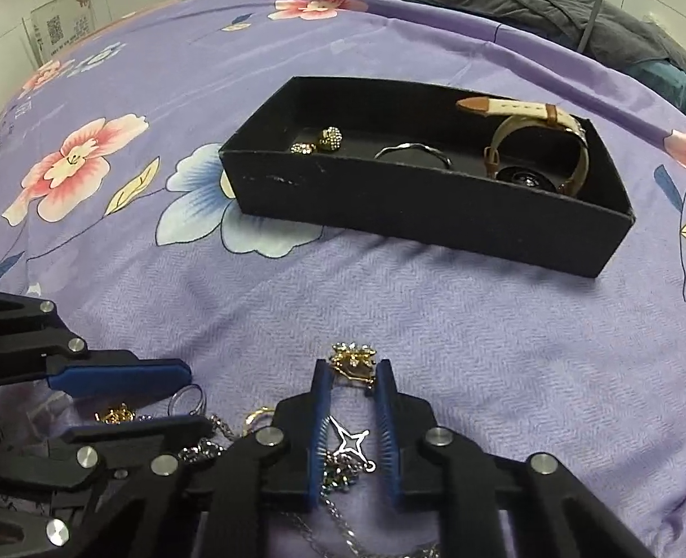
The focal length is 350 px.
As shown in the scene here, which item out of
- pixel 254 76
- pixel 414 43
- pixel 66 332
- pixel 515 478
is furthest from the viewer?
pixel 414 43

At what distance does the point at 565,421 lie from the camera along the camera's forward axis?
102 mm

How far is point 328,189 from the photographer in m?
0.153

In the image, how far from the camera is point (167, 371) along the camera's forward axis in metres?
0.120

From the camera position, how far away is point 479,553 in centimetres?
4.3

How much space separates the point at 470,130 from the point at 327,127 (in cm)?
9.6

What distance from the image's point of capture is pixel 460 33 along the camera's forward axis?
327mm

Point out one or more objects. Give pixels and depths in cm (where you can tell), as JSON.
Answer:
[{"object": "silver star pendant", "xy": [348, 440], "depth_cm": 11.0}, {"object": "dark bed", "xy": [520, 6], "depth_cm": 56.1}, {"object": "silver bangle", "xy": [413, 153]}, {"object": "gold brooch", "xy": [354, 359], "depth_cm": 12.7}, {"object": "black jewelry box", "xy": [407, 203], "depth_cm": 14.6}, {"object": "tan-strap watch", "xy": [543, 140], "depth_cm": 18.0}]

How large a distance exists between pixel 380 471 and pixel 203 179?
198 mm

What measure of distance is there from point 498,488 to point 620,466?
0.076 m

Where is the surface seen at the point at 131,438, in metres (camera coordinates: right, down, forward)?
(-0.068, 0.051, 0.088)

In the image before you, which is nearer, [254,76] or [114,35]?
[254,76]

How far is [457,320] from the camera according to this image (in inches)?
5.35

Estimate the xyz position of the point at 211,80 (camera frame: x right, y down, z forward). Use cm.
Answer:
(-13.8, -20.6, 30.1)

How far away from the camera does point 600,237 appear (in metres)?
0.120

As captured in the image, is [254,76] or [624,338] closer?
[624,338]

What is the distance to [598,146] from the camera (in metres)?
0.144

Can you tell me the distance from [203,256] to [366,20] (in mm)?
419
